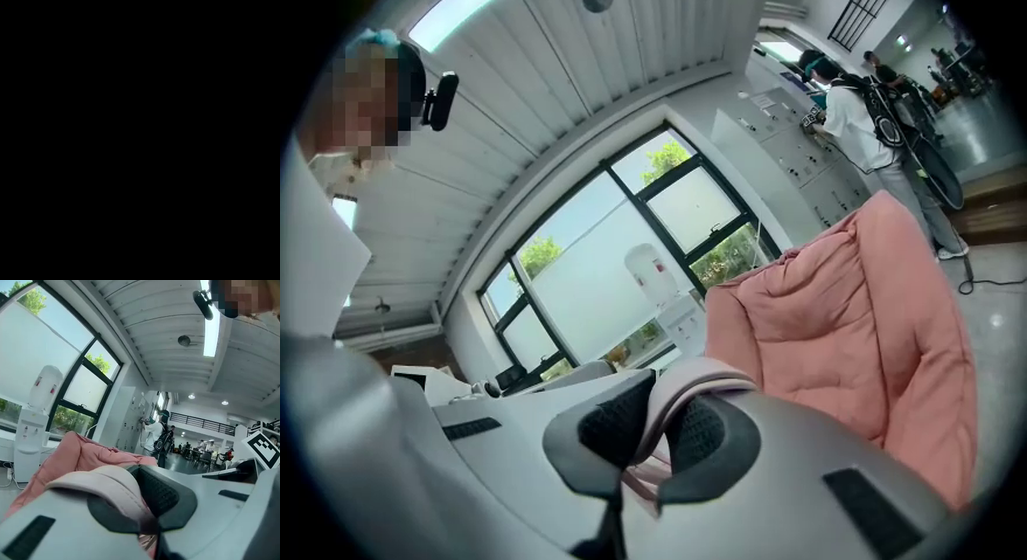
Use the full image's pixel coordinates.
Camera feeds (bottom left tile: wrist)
The range from the camera to the spot at pixel [135, 459] is 0.59 m.
Measured point to point, the spot at pixel [156, 382] and the spot at pixel [188, 379] are 1.17 m apart.
From where the picture was taken, the spot at pixel [179, 406] is about 4.42 m away.
